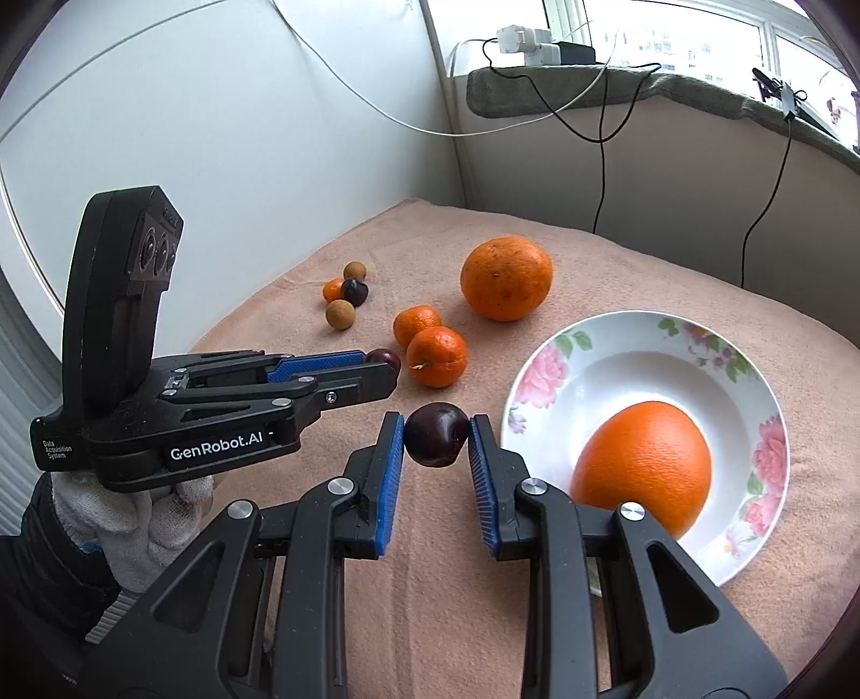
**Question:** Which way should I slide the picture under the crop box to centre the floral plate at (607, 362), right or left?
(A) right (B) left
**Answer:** (B)

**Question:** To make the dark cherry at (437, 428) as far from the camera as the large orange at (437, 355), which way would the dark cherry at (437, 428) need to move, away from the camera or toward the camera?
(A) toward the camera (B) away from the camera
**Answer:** (B)

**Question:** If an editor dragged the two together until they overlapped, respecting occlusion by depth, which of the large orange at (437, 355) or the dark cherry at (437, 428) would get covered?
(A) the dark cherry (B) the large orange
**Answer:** (B)

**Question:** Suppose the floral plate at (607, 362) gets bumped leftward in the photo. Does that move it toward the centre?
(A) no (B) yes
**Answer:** (B)

